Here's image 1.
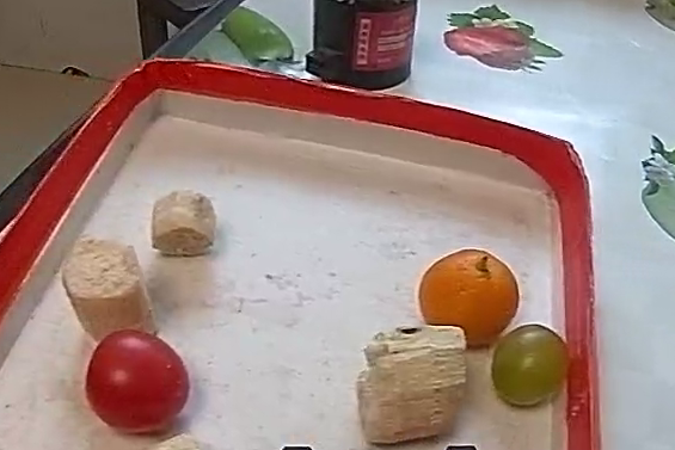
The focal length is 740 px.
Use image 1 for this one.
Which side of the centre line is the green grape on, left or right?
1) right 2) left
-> 1)
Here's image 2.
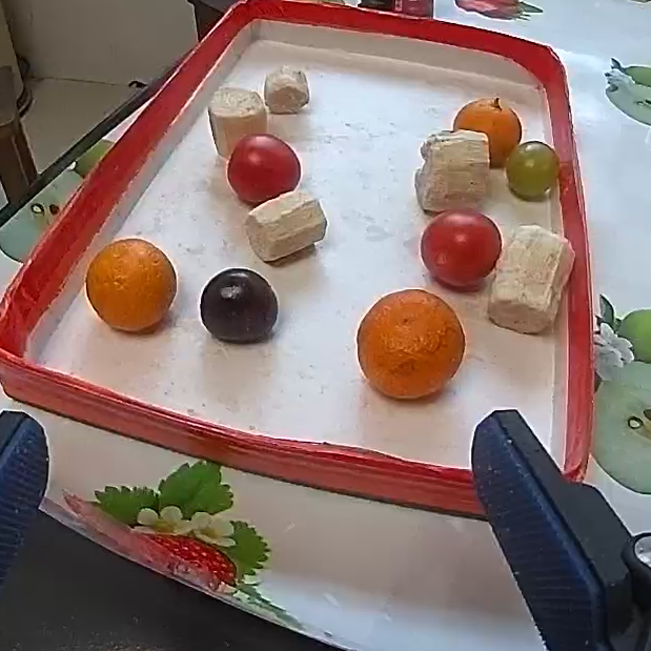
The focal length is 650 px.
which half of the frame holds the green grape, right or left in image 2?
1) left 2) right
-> 2)
